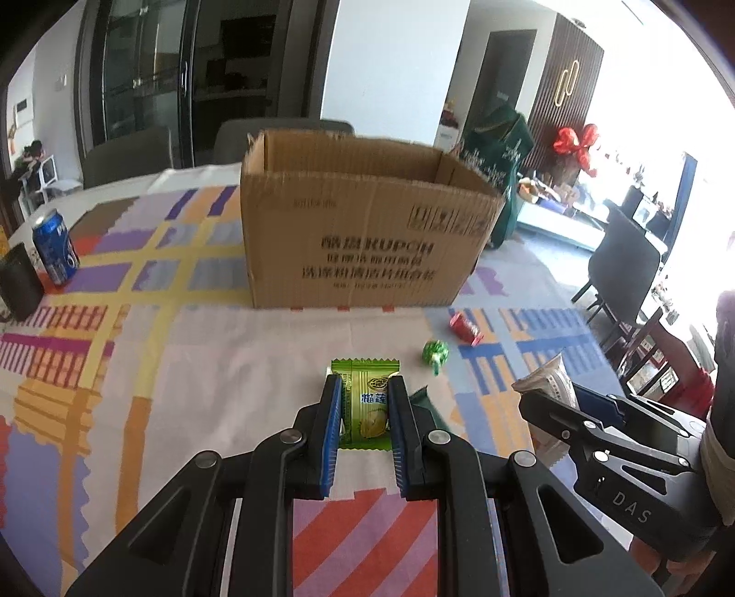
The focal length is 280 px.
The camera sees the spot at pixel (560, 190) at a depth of 2018 millimetres.
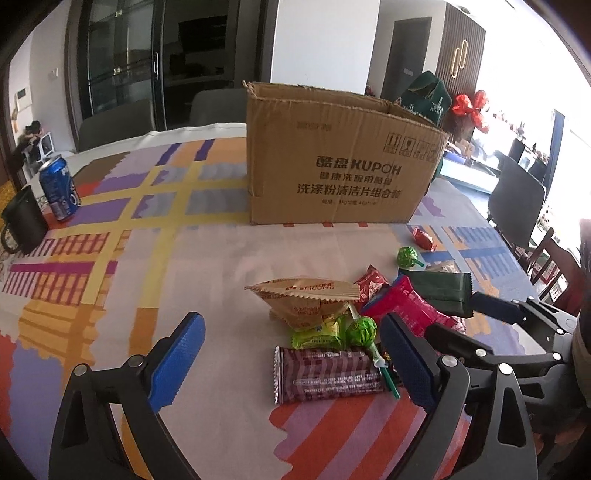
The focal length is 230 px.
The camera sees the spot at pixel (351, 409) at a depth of 139 millimetres.
